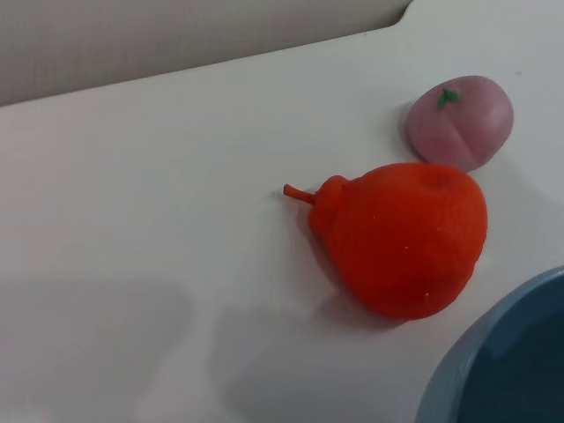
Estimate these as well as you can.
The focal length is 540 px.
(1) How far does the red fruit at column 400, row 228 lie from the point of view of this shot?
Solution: 24.6 cm
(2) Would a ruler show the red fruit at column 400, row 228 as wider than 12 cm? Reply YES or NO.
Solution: NO
